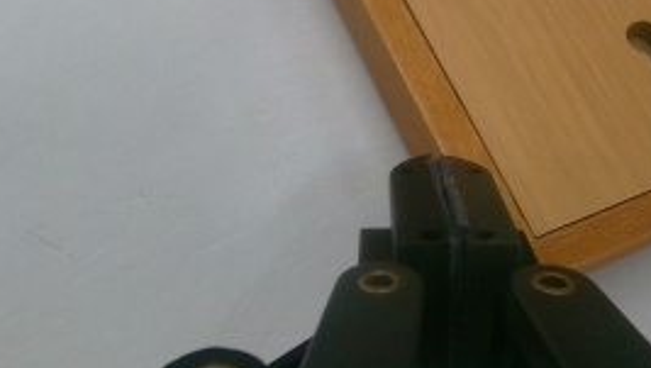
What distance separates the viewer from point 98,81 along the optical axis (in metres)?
0.143

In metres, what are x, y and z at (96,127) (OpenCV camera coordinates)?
(-0.054, -0.013, 0.137)

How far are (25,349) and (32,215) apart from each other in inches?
1.17

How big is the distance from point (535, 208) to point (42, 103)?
0.119 meters

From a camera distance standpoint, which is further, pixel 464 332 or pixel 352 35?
pixel 352 35

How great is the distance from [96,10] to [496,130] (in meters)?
0.110

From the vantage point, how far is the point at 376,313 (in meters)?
0.070

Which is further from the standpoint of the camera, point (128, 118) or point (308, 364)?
point (128, 118)

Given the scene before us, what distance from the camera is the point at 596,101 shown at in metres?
0.121

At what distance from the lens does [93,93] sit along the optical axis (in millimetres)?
141

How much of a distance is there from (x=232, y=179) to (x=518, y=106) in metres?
0.069

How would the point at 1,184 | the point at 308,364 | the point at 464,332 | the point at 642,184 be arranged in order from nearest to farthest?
the point at 308,364 < the point at 464,332 < the point at 642,184 < the point at 1,184

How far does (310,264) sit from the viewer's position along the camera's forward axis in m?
0.119

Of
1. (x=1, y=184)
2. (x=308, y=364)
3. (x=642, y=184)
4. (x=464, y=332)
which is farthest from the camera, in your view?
(x=1, y=184)

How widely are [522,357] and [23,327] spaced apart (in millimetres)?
100

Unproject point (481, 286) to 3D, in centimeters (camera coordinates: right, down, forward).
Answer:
(2.5, 1.6, 8.1)

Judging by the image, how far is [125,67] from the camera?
14.5cm

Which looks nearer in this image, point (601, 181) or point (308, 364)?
point (308, 364)

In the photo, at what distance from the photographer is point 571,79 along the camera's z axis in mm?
125

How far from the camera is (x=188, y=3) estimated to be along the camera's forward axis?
0.154 metres

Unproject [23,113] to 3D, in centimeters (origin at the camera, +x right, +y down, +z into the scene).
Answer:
(-7.1, -1.7, 13.9)

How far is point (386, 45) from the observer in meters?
0.125

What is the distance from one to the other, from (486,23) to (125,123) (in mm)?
93
